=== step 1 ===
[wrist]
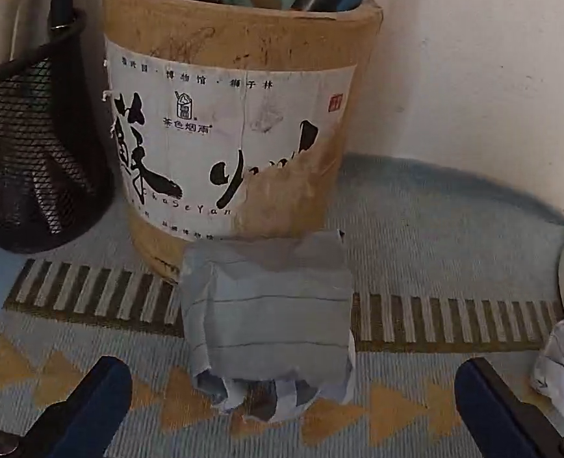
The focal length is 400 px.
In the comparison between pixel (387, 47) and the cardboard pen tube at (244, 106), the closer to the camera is the cardboard pen tube at (244, 106).
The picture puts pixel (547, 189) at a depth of 0.239 metres.
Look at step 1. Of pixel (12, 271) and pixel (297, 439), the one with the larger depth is pixel (12, 271).
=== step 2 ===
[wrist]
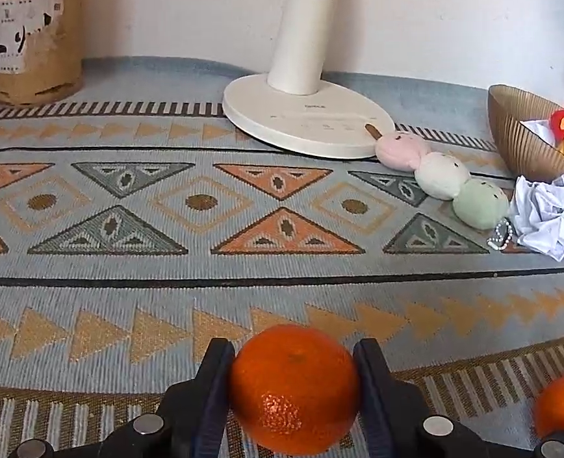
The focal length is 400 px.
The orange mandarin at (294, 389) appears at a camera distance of 0.095 metres.
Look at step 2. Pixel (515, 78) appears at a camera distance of 0.472 metres.
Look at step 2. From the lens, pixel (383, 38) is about 0.420 metres away.
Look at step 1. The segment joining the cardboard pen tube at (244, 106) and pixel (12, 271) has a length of 0.145 metres.
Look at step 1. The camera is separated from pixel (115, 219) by 0.195 metres.
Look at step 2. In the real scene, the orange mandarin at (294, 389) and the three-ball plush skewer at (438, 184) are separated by 0.220 metres, point to point.
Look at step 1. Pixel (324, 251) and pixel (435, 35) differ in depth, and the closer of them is pixel (324, 251).
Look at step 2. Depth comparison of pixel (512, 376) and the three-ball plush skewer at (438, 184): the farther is the three-ball plush skewer at (438, 184).
